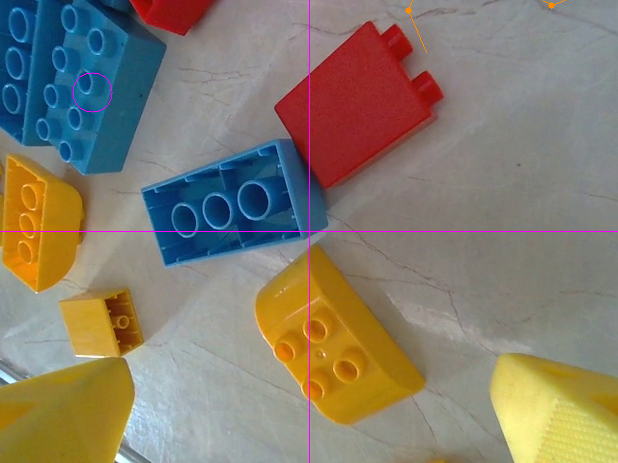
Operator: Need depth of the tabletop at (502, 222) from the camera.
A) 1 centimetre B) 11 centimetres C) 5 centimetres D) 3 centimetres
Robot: B) 11 centimetres
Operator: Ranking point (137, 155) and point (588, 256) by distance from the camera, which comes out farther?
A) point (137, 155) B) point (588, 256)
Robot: A) point (137, 155)
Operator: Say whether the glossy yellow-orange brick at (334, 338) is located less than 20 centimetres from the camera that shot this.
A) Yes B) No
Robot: A) Yes
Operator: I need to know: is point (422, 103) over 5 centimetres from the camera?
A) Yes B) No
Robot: A) Yes
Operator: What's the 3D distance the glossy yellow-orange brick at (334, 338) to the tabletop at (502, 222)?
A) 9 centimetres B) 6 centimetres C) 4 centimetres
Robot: B) 6 centimetres
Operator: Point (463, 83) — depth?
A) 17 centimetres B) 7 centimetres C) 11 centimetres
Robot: C) 11 centimetres
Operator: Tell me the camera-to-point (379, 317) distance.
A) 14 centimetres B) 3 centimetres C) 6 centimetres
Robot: A) 14 centimetres
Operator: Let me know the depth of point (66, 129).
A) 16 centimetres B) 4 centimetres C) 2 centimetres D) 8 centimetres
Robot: A) 16 centimetres
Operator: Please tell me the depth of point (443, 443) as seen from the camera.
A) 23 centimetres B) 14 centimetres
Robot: B) 14 centimetres
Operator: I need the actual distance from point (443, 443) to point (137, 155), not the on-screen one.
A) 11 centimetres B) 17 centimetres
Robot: B) 17 centimetres
